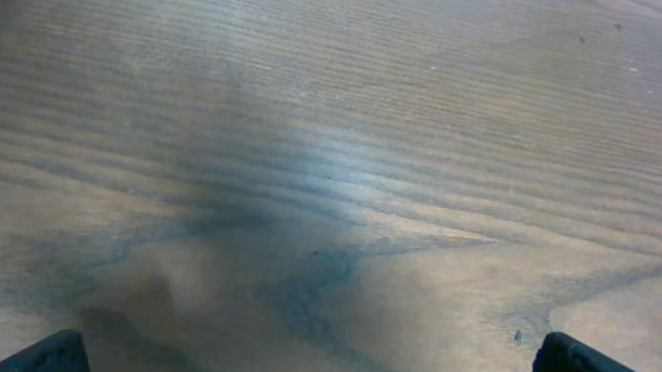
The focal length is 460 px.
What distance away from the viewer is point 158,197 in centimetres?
19.0

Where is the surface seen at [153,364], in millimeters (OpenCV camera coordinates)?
(-65, 65, 165)

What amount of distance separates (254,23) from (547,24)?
189 millimetres

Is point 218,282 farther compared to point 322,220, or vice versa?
point 322,220

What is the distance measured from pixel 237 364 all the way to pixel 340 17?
0.186m

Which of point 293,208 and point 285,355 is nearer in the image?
point 285,355

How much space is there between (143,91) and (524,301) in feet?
0.657

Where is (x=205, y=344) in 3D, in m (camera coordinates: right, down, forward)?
(-0.048, 0.060, 0.172)

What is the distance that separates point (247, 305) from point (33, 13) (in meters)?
0.167

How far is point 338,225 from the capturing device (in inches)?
8.15

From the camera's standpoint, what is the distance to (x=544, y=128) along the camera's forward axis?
10.42 inches

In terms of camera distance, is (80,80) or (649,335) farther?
(649,335)

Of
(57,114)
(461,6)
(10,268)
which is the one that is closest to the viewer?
(10,268)

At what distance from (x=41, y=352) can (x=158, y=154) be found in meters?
0.129

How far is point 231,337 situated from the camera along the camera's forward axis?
6.92 inches

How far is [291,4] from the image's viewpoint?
25.1 centimetres

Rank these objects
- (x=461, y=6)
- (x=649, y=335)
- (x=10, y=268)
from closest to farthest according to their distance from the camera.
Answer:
(x=10, y=268) < (x=649, y=335) < (x=461, y=6)

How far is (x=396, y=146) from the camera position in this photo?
0.233 meters

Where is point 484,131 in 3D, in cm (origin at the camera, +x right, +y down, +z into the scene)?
(8.2, -2.9, 25.2)

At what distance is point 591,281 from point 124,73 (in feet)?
0.804

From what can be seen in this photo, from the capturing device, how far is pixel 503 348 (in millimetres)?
205

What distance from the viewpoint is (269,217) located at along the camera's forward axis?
0.655 feet

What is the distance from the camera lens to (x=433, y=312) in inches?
7.99
